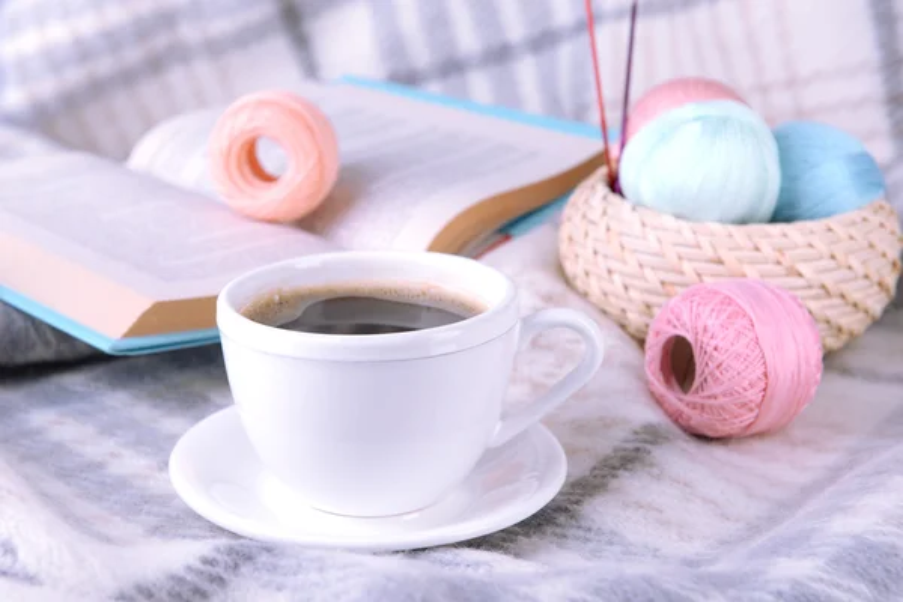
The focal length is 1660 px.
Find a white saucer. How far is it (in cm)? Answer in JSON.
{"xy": [286, 518], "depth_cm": 58.1}
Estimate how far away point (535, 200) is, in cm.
85.3
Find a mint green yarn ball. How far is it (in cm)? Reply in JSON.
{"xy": [705, 164], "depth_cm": 70.2}
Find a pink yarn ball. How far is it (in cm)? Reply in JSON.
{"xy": [733, 358], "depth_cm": 65.1}
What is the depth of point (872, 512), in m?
0.58
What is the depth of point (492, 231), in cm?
83.6
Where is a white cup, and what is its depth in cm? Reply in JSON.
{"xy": [386, 384], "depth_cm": 55.4}
